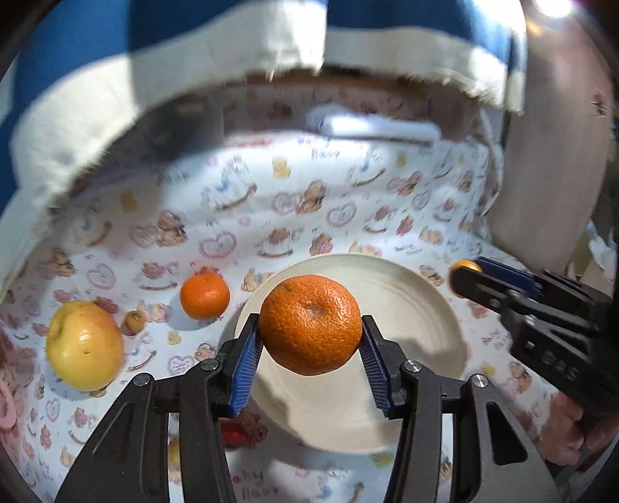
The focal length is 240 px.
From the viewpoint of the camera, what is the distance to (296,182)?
0.198m

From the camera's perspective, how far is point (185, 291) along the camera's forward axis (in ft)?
0.645

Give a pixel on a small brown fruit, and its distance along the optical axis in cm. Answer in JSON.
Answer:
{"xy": [134, 323], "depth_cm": 19.1}

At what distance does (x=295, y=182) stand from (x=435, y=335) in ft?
0.624

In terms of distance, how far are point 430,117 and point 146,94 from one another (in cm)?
34.9

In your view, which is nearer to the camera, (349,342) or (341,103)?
(349,342)

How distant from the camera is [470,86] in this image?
0.138 meters

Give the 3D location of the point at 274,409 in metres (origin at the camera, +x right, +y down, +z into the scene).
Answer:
(-0.023, 0.104, 0.138)

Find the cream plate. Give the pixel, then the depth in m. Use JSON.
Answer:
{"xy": [410, 306], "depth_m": 0.223}

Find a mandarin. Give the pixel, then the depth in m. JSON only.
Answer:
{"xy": [205, 294], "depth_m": 0.199}

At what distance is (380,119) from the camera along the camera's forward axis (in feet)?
0.660

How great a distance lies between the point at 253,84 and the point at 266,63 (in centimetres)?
20.0

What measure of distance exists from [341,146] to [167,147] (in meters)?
0.155

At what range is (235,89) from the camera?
235 millimetres

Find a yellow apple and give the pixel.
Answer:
[83,344]

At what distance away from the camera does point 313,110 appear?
0.263m

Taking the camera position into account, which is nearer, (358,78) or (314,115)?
(314,115)

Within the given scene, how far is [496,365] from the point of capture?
0.163 meters

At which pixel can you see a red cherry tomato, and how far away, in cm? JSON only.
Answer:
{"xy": [234, 435], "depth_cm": 12.1}

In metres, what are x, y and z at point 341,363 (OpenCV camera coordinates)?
(0.015, 0.047, 0.099)

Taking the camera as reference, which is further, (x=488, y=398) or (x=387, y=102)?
(x=387, y=102)

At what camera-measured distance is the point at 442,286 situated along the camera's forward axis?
0.248 m
